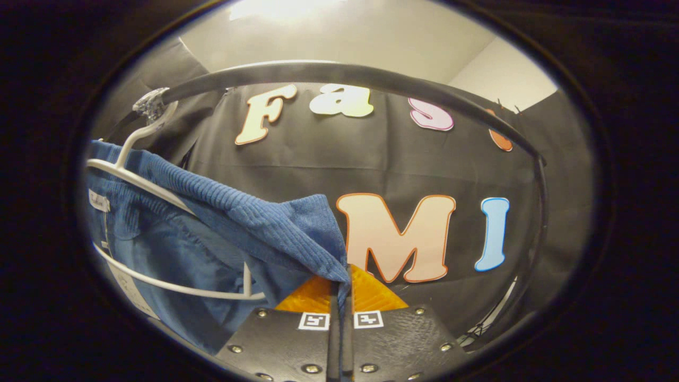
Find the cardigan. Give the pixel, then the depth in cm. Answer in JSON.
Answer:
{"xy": [254, 227], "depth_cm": 9.6}

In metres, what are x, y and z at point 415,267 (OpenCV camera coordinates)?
(0.207, 0.226, 0.396)

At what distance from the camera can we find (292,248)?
0.10 m

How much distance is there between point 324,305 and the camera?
0.252 ft

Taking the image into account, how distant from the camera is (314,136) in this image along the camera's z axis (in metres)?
0.55

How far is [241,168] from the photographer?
0.56m

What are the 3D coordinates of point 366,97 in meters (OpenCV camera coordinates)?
(0.108, -0.447, 0.578)

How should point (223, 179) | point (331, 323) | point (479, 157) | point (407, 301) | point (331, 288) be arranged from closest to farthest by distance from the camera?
point (331, 323)
point (331, 288)
point (407, 301)
point (479, 157)
point (223, 179)

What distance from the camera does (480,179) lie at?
43.9 cm

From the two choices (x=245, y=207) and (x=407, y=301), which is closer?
(x=245, y=207)

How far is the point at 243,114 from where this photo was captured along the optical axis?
63.3 cm

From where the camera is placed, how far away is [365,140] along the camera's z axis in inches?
20.56

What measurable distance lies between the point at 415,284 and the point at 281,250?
17.75 inches

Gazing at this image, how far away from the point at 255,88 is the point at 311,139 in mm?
619

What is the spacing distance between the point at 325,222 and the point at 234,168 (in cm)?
60.5

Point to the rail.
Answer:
[345,74]

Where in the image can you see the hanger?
(158, 284)

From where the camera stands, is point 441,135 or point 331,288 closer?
point 331,288

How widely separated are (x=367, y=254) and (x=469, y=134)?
2.126 feet

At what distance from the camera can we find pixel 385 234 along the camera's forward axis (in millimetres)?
428
